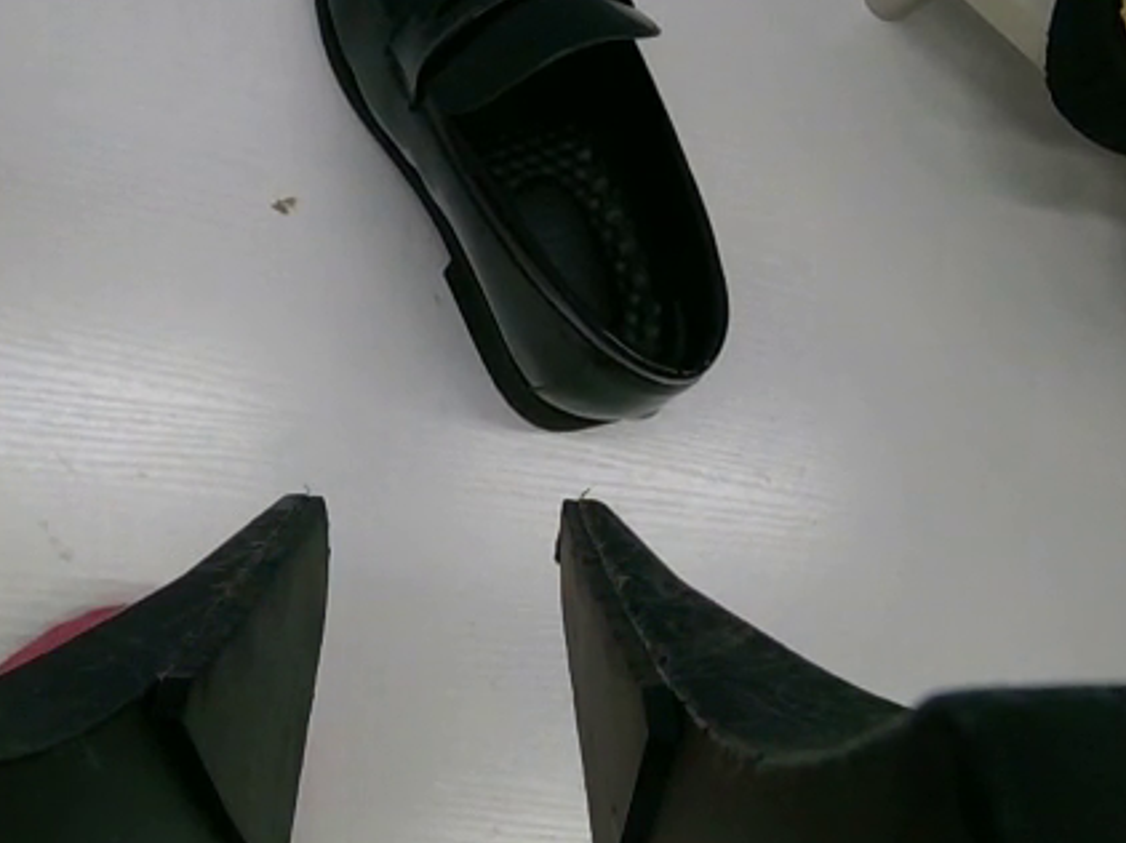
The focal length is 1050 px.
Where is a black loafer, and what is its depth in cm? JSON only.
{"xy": [478, 33], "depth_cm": 35.5}
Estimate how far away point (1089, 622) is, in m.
0.479
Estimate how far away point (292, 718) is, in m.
0.125
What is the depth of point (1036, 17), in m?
0.421
